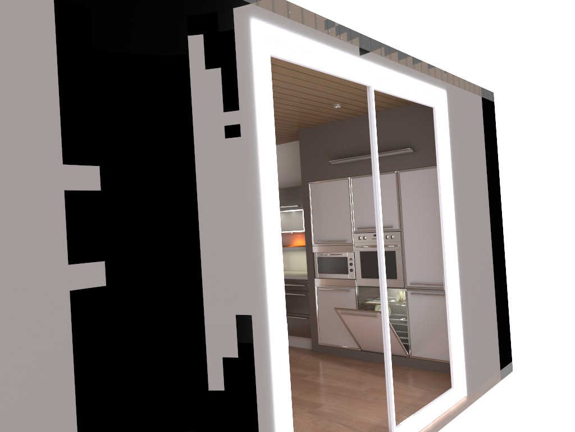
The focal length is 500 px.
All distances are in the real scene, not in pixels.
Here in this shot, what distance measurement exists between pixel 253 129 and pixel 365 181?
3132 millimetres

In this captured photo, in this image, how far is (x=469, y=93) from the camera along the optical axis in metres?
4.71

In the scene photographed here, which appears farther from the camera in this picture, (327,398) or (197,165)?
(327,398)

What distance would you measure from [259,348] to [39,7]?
5.64 ft

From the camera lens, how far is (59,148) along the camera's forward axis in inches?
69.8

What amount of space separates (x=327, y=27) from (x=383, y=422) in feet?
9.45

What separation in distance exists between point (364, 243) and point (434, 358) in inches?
54.2

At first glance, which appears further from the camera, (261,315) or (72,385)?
(261,315)

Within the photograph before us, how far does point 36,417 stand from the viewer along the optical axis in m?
1.66

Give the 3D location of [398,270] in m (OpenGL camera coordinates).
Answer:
(1.17, -0.57, -5.22)

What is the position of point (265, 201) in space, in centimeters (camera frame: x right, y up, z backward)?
(-11, 8, -255)

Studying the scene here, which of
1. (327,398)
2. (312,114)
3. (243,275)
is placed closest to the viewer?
(243,275)

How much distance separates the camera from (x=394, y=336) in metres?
5.04

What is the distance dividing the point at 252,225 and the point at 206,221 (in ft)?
0.97

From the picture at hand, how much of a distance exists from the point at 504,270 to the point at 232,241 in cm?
377

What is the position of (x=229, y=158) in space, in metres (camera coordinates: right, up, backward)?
(-0.28, 0.28, -2.38)

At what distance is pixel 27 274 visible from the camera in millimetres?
1671

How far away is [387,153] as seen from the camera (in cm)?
517

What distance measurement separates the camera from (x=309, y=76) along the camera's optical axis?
3.89 meters

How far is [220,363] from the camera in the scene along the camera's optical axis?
2.27 meters

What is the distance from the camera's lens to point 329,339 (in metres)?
5.86

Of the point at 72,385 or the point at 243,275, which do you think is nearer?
the point at 72,385

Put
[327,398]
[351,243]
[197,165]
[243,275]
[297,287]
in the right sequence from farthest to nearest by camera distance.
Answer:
[297,287], [351,243], [327,398], [243,275], [197,165]
